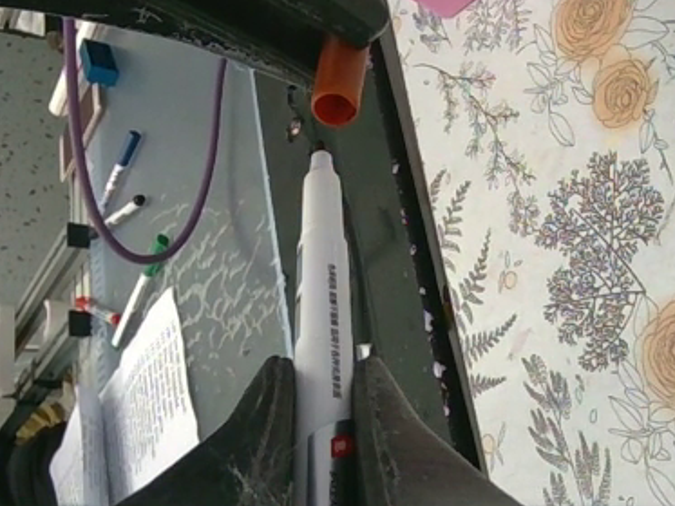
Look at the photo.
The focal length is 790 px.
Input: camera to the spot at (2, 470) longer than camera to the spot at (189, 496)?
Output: yes
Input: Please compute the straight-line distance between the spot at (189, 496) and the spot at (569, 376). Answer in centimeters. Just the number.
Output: 25.8
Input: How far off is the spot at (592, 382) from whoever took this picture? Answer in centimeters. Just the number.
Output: 30.4
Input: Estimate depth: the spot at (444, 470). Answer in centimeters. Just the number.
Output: 8.9
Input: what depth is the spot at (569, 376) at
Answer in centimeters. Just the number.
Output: 31.4
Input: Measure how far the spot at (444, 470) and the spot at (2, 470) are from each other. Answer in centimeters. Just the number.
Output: 112.6
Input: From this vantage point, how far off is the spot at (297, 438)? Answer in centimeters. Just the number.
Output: 11.9
